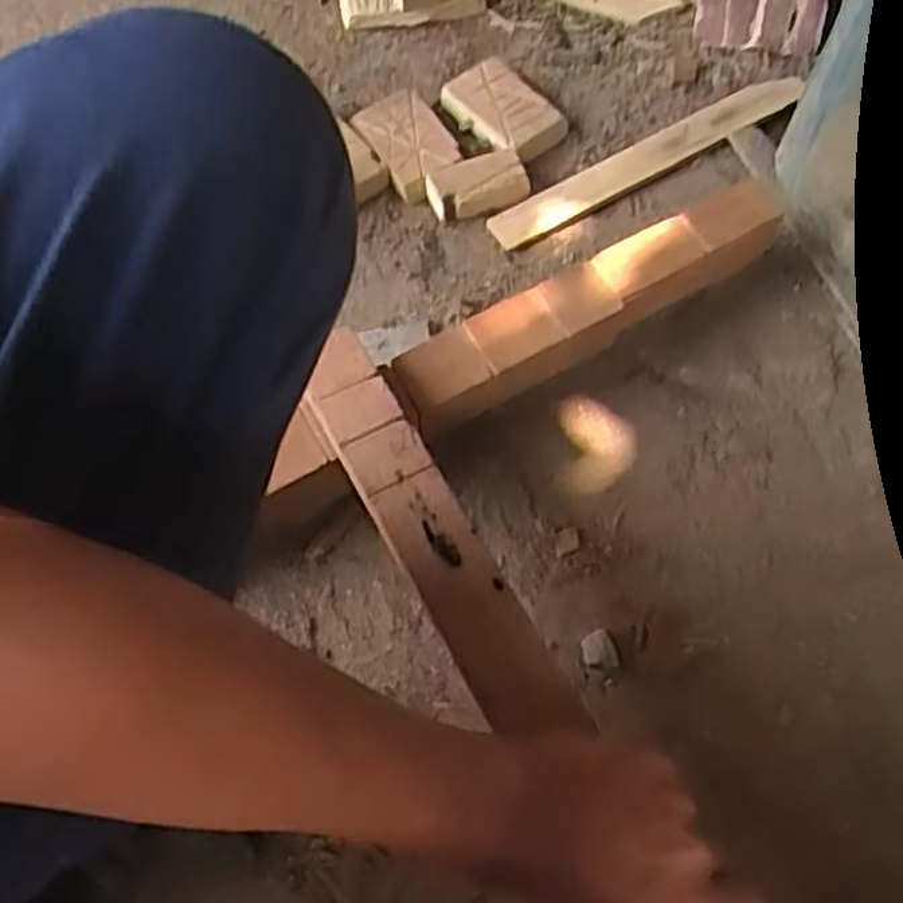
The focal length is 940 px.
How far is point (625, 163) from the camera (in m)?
0.70
